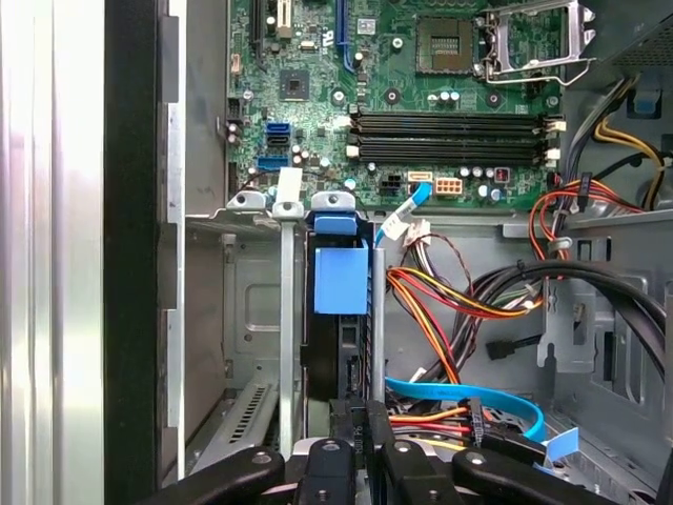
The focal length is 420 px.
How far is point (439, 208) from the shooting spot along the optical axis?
0.316 m

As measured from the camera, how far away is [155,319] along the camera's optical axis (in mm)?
150

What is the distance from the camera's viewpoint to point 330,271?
6.56 inches

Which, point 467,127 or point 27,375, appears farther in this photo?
point 27,375

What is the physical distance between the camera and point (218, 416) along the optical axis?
263 millimetres

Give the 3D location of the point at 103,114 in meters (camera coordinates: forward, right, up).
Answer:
(0.148, -0.084, 0.052)

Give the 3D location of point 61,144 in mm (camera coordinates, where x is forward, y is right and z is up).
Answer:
(320, -214, 88)

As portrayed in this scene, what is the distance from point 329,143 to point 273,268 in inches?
4.08

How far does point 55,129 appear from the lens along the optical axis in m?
0.320

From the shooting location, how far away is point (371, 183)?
30.7cm

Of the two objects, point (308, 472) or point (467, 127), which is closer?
point (308, 472)

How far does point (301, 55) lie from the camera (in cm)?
30.6

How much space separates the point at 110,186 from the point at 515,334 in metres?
0.296

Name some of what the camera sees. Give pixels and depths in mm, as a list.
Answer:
- disk (339,305): 167 mm

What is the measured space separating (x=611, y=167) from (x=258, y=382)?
31.8cm

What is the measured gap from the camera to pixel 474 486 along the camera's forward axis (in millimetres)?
96

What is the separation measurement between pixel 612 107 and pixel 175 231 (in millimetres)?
305

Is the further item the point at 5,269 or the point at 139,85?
the point at 5,269
